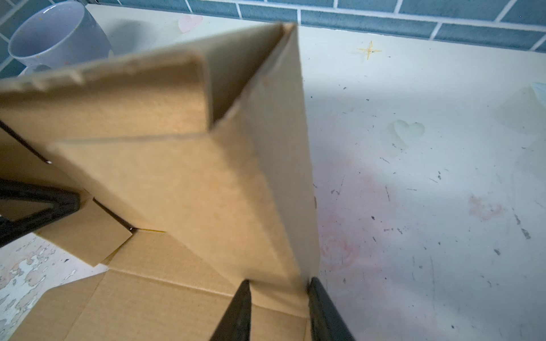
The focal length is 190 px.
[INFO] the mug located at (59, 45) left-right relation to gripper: Left.
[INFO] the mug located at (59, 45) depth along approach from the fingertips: 0.256m.
